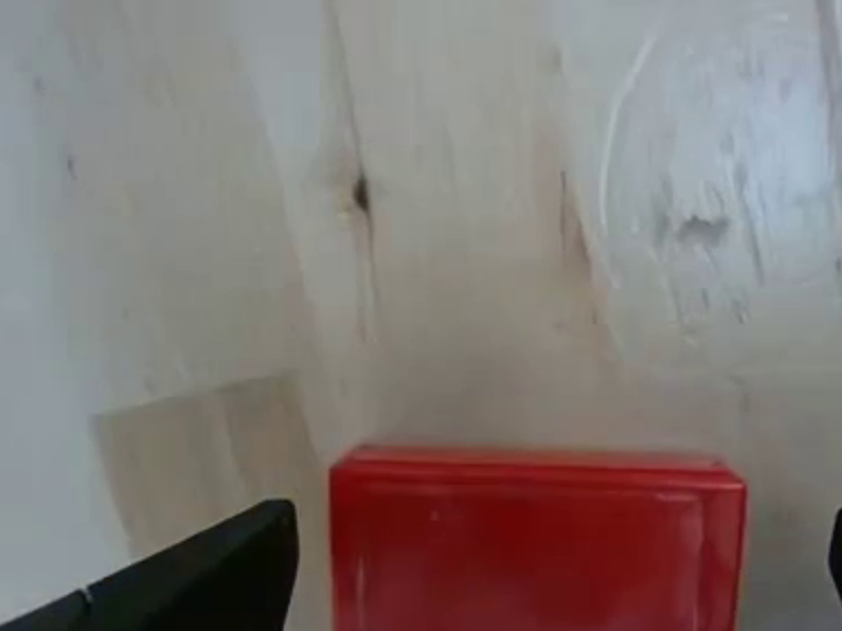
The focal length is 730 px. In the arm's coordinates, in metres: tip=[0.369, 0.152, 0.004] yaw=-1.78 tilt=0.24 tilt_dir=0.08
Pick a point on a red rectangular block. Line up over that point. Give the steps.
Red rectangular block: pixel (536, 562)
Where the gripper would land: (572, 533)
Gap right in the picture ≈ -0.006 m
Gap up in the picture ≈ -0.004 m
Picture right, in the arm's axes = (cos(yaw), sin(yaw)) = (cos(-1.78), sin(-1.78)) = (-0.208, -0.978)
Picture up, in the arm's axes = (-sin(yaw), cos(yaw)) = (0.978, -0.208)
Move = gap right · picture right + gap up · picture up = -0.006 · (-0.208, -0.978) + (-0.004) · (0.978, -0.208) = (-0.003, 0.007) m
New position = tip + move = (0.369, 0.152) + (-0.003, 0.007) = (0.366, 0.159) m
Distance to move = √((-0.003)² + 0.007²) = 0.008 m
Lined up already (within 0.02 m)? 0.008 < 0.02, so yes
